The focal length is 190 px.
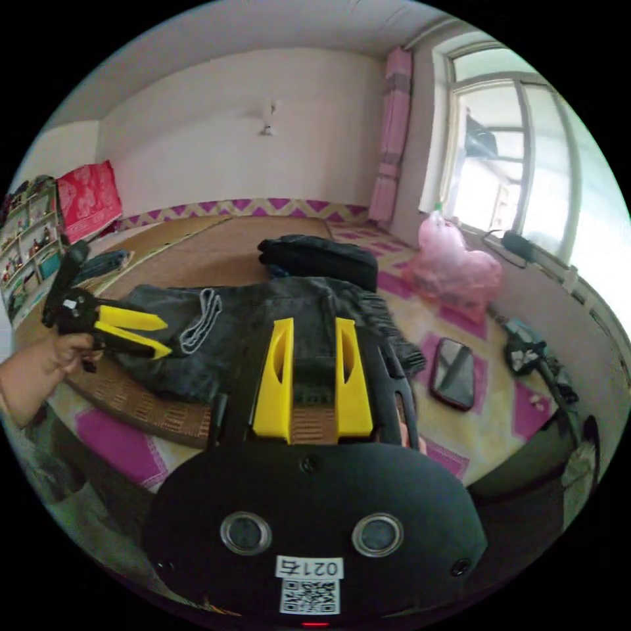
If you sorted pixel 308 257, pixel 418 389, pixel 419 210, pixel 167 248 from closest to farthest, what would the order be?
pixel 418 389 < pixel 308 257 < pixel 167 248 < pixel 419 210

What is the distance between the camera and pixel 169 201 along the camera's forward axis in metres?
1.579

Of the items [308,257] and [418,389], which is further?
[308,257]

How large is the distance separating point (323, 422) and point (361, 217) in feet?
6.820

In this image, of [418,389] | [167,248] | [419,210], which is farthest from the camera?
[419,210]

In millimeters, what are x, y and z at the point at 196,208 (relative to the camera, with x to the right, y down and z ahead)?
(-1457, -1335, 1686)

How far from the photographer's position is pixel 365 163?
58.57 inches

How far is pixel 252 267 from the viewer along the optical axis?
672mm

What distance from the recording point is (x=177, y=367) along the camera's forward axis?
0.280 m

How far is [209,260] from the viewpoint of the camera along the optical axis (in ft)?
2.305

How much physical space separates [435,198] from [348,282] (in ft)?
4.182

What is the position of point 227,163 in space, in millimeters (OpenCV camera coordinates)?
(-993, -1695, 1433)

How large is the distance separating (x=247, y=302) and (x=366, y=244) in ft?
3.137

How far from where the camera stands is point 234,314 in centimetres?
39.4

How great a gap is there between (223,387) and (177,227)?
1.842m

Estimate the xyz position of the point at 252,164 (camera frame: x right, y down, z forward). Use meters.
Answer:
(-0.705, -1.642, 1.471)

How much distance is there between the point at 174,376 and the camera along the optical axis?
26.7cm

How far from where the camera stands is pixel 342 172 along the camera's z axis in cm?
155.9

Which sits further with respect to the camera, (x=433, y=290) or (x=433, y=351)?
(x=433, y=290)

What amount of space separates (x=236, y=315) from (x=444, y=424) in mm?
497

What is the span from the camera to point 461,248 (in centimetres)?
54.9

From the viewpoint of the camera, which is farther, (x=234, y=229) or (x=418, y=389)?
(x=234, y=229)

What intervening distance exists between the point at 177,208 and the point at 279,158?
138.1cm
